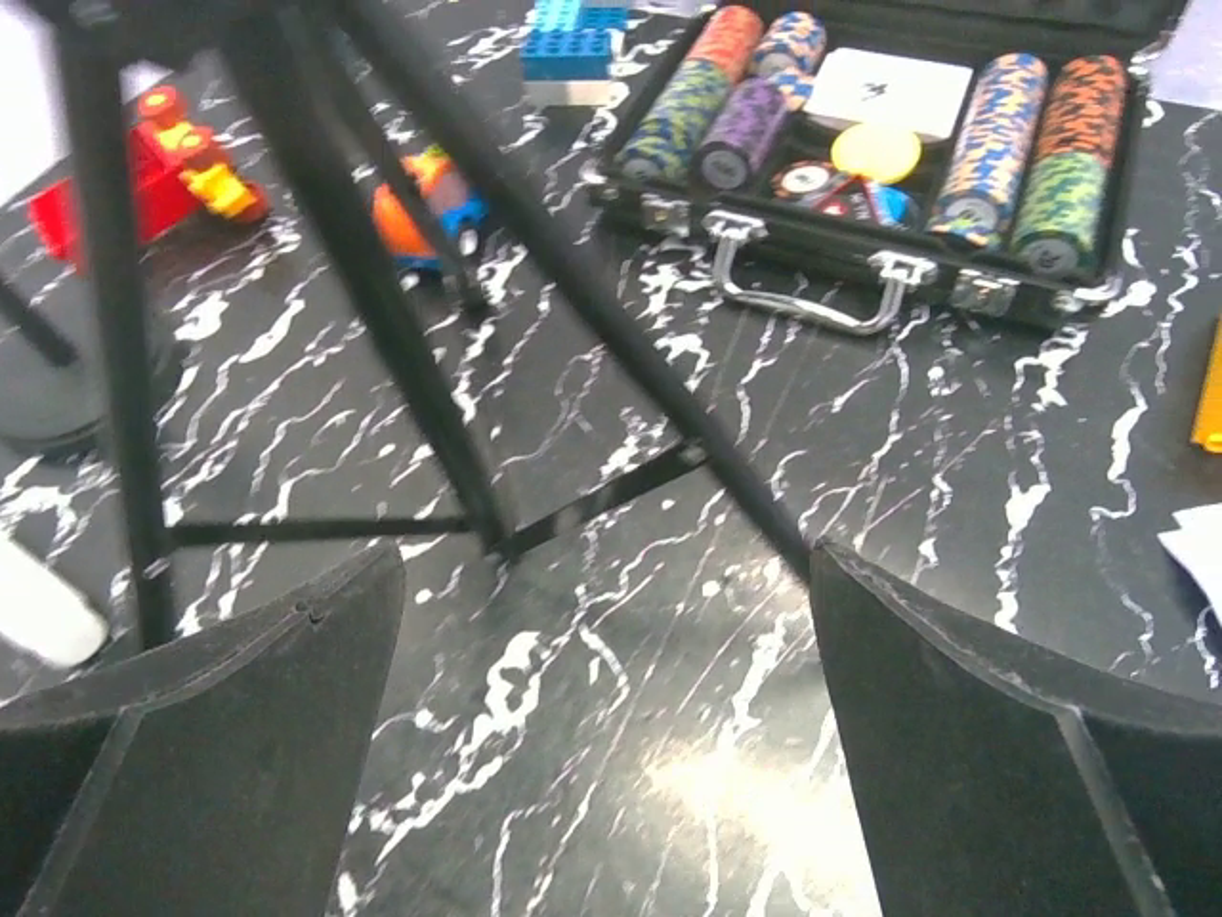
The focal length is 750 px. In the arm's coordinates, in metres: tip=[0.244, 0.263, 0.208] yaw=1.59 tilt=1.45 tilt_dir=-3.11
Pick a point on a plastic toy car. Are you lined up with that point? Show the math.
Plastic toy car: at (461, 211)
Where the gripper would land if lowered straight down: (660, 770)
Error right in the image: about -0.111 m
Error up in the image: about 0.320 m
Image right, in the arm's axes = (cos(yaw), sin(yaw)) = (cos(1.59), sin(1.59)) = (-0.019, 1.000)
Image up, in the arm's axes = (-sin(yaw), cos(yaw)) = (-1.000, -0.019)
Move = error right * image right + error up * image up = -0.111 * (-0.019, 1.000) + 0.320 * (-1.000, -0.019) = (-0.318, -0.117) m
Target = tip + move = (0.244, 0.263) + (-0.318, -0.117) = (-0.074, 0.146) m
Length of the move = sqrt((-0.318)^2 + (-0.117)^2) = 0.339 m
Lined up (within 0.02 m)? 0.339 >= 0.02, so no
